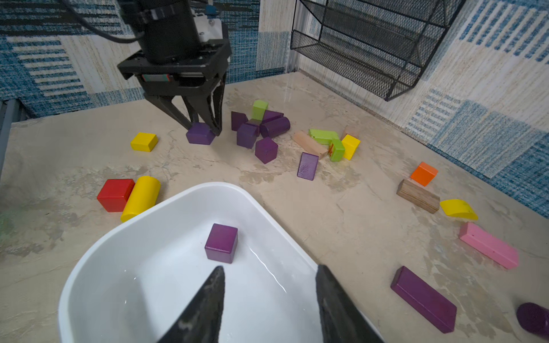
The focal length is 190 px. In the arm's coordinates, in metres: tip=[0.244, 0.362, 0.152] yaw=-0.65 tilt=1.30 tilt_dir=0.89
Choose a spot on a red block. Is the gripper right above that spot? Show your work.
Red block: pixel (113, 195)
Where the gripper would land: (254, 338)
Error right in the image ≈ -0.185 m
Error up in the image ≈ 0.117 m
Image right, in the arm's axes = (cos(yaw), sin(yaw)) = (cos(-0.65), sin(-0.65)) = (0.796, -0.605)
Image up, in the arm's axes = (-sin(yaw), cos(yaw)) = (0.605, 0.796)
Move = error right * image right + error up * image up = -0.185 * (0.796, -0.605) + 0.117 * (0.605, 0.796) = (-0.076, 0.205) m
New position = tip + move = (0.244, 0.362) + (-0.076, 0.205) = (0.168, 0.567) m
Distance to move = sqrt((-0.076)^2 + 0.205^2) = 0.219 m
Lined up (within 0.02 m)? 0.219 >= 0.02, so no
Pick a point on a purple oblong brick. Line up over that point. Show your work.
Purple oblong brick: pixel (309, 160)
Where the gripper would land: (254, 338)
Error right in the image ≈ 0.076 m
Error up in the image ≈ 0.222 m
Image right, in the arm's axes = (cos(yaw), sin(yaw)) = (cos(-0.65), sin(-0.65)) = (0.796, -0.605)
Image up, in the arm's axes = (-sin(yaw), cos(yaw)) = (0.605, 0.796)
Move = error right * image right + error up * image up = 0.076 * (0.796, -0.605) + 0.222 * (0.605, 0.796) = (0.195, 0.131) m
New position = tip + move = (0.244, 0.362) + (0.195, 0.131) = (0.439, 0.493) m
Distance to move = sqrt(0.195^2 + 0.131^2) = 0.235 m
Already lined up (within 0.02 m)? 0.235 >= 0.02, so no
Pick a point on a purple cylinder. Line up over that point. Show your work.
Purple cylinder: pixel (275, 127)
Where the gripper would land: (254, 338)
Error right in the image ≈ 0.016 m
Error up in the image ≈ 0.305 m
Image right, in the arm's axes = (cos(yaw), sin(yaw)) = (cos(-0.65), sin(-0.65)) = (0.796, -0.605)
Image up, in the arm's axes = (-sin(yaw), cos(yaw)) = (0.605, 0.796)
Move = error right * image right + error up * image up = 0.016 * (0.796, -0.605) + 0.305 * (0.605, 0.796) = (0.197, 0.233) m
New position = tip + move = (0.244, 0.362) + (0.197, 0.233) = (0.441, 0.595) m
Distance to move = sqrt(0.197^2 + 0.233^2) = 0.305 m
Already lined up (within 0.02 m)? 0.305 >= 0.02, so no
